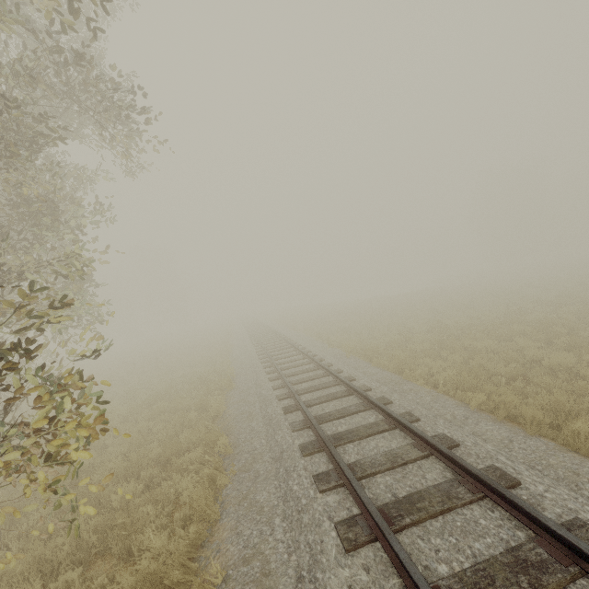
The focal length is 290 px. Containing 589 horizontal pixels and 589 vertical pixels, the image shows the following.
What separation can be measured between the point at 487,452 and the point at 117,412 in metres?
11.7

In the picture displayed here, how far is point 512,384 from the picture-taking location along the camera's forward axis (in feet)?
25.0

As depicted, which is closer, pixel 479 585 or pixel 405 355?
pixel 479 585

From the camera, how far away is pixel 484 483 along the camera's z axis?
3.80 m

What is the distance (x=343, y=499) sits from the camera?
4.27 m

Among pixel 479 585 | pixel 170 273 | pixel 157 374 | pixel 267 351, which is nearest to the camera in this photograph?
pixel 479 585

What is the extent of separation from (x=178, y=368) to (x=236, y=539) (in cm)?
1523

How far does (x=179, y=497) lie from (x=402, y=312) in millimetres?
21273

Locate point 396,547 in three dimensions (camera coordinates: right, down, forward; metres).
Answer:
(1.07, 2.67, 3.11)

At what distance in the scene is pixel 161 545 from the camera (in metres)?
4.31

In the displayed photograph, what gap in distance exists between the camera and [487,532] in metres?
3.32

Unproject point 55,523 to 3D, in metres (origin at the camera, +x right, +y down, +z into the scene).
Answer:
(-2.85, 2.73, 3.52)

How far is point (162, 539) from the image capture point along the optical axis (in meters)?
4.58

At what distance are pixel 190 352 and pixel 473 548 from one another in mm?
23049

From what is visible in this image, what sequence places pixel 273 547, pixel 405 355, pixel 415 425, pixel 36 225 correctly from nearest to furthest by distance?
pixel 273 547 → pixel 415 425 → pixel 36 225 → pixel 405 355

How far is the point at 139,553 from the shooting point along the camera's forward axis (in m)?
4.24

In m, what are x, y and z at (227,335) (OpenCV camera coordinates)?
(-6.36, 3.90, 28.06)

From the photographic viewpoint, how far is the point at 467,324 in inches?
594

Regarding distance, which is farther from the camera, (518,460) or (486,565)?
(518,460)

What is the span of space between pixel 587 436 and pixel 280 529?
505cm
